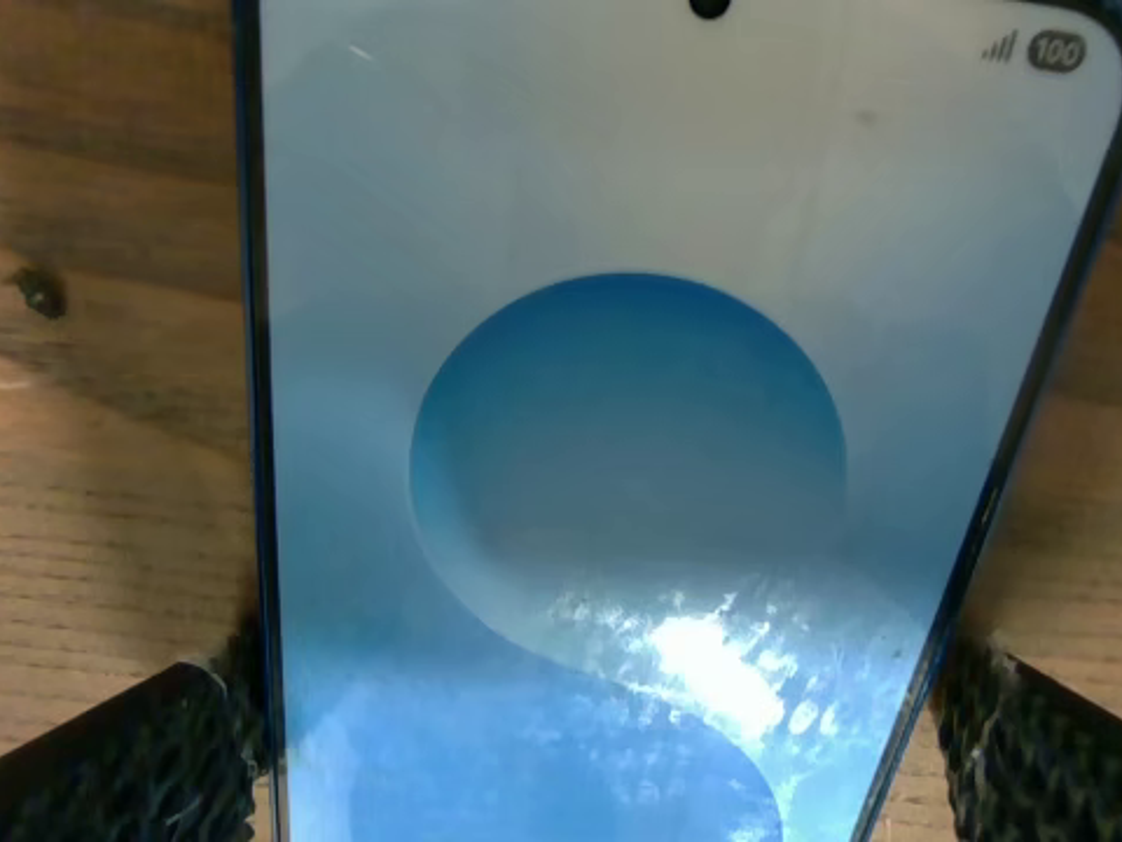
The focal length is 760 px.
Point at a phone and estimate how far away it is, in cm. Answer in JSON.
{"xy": [674, 237], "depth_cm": 6.8}
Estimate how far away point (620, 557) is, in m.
0.081
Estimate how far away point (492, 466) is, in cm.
7.7
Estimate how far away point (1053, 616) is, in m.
0.094
